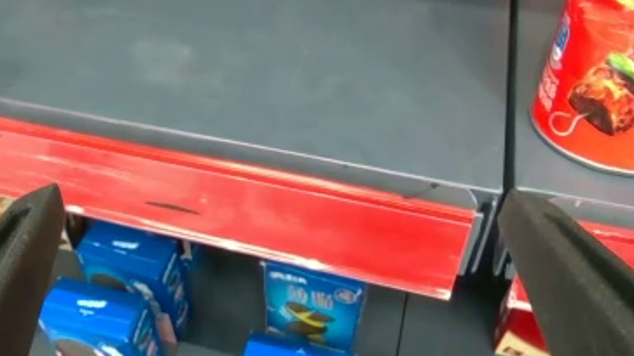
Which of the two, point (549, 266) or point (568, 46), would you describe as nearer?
point (549, 266)

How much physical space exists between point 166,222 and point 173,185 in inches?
0.82

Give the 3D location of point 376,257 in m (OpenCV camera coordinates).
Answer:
(0.025, 0.035, 0.256)

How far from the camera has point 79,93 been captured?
28.0 centimetres

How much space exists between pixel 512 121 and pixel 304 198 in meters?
0.101

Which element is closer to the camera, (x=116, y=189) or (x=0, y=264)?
(x=0, y=264)

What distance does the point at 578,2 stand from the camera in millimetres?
226

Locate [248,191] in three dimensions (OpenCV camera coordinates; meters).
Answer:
(-0.031, 0.006, 0.254)

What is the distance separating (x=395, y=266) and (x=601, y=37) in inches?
4.56

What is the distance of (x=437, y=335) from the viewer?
2.191 feet

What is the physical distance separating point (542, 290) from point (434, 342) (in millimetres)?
586

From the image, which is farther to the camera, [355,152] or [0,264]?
[355,152]

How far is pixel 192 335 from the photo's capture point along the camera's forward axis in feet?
2.094

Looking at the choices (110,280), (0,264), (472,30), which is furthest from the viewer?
(110,280)

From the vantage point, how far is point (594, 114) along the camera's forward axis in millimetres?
237

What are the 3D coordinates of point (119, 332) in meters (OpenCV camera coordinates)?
(-0.185, 0.145, 0.510)

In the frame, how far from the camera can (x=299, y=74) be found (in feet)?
0.961

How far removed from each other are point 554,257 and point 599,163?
0.527ft

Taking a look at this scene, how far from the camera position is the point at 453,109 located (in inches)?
10.85

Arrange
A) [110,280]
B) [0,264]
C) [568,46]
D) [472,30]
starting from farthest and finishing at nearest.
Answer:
[110,280] > [472,30] > [568,46] > [0,264]

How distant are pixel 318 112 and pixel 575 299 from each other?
187 mm

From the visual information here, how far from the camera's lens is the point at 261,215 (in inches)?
10.20

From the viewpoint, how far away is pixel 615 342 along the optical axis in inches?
3.49
